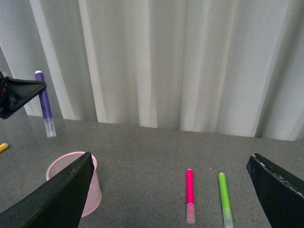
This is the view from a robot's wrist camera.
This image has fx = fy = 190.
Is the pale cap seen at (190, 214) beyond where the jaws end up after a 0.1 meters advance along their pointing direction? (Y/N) Y.
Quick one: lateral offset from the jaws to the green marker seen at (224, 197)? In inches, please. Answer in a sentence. Laterally, the green marker seen at (224, 197) lies away from the gripper tips by 5.7 inches right.
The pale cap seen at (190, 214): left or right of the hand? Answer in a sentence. The pale cap seen at (190, 214) lies to the gripper's right.
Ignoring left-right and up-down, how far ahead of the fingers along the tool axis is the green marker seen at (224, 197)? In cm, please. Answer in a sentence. Along where the gripper points, the separation between its tips and the green marker seen at (224, 197) is 18.1 centimeters.
